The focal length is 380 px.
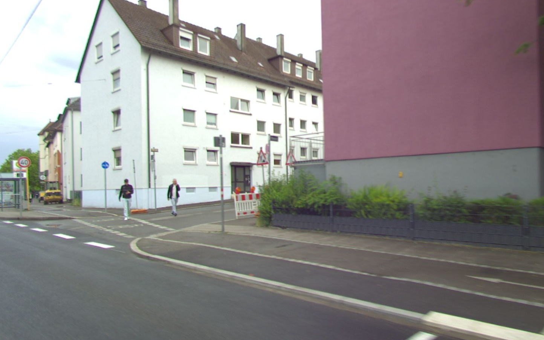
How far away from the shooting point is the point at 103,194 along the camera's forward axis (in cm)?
2841

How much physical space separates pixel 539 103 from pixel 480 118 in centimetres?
128

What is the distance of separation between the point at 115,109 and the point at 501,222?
82.9ft

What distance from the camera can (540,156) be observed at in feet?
26.2

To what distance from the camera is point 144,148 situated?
79.8ft

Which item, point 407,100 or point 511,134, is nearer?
point 511,134

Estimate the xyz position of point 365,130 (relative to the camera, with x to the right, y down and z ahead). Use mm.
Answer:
(2844, -1164, 11205)

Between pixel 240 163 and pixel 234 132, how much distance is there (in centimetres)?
241

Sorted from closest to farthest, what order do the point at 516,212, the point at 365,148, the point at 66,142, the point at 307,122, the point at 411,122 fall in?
the point at 516,212
the point at 411,122
the point at 365,148
the point at 307,122
the point at 66,142

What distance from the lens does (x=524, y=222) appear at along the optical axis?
24.7 feet

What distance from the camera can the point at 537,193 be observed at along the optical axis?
801 centimetres

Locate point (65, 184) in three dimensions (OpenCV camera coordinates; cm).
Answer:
(-2500, 177, 4789)

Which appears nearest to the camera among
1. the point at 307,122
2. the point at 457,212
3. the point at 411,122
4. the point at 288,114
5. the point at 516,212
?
the point at 516,212

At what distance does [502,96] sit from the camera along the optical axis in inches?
335

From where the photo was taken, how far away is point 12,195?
105ft

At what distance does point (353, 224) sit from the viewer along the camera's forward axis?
1046 cm

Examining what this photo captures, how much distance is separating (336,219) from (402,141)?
9.43 ft

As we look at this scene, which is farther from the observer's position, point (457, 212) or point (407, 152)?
point (407, 152)

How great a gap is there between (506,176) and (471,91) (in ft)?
7.21

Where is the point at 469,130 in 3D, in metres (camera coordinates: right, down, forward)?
(4.93, -0.95, 9.04)

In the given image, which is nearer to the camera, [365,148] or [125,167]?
[365,148]

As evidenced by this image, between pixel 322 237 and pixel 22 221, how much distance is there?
54.4ft

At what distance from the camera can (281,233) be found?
423 inches
